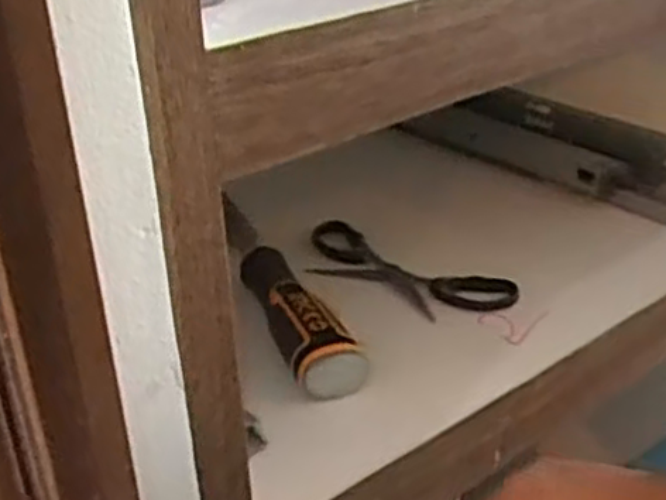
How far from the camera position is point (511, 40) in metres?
0.40

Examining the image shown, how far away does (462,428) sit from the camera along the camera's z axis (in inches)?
18.91

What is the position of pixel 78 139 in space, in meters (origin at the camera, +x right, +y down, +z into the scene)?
(-0.074, -0.032, 0.272)

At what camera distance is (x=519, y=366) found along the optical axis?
529 mm

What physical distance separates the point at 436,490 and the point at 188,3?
0.28 m

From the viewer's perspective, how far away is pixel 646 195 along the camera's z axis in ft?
2.22

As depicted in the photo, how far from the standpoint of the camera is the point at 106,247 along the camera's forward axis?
29.0 cm

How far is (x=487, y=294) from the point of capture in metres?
0.58

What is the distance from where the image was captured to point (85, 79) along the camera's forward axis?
266 millimetres

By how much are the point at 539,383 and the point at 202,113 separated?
0.27 meters

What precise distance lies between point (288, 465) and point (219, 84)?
0.701 ft

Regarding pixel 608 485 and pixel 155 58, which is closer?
pixel 155 58

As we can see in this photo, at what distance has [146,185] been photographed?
11.44 inches

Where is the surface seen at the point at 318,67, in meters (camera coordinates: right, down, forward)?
(-0.005, -0.065, 0.335)

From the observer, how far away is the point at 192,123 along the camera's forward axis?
31.1 centimetres

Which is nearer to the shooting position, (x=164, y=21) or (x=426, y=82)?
(x=164, y=21)

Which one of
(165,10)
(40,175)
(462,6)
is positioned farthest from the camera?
(462,6)

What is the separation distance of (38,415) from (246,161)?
0.12 m

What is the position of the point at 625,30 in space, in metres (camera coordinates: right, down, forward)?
(0.138, -0.104, 0.452)

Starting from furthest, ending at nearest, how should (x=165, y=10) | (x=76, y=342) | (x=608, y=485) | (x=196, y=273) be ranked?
1. (x=608, y=485)
2. (x=196, y=273)
3. (x=165, y=10)
4. (x=76, y=342)

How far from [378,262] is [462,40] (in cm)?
26.0

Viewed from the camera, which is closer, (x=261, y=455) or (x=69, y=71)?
(x=69, y=71)
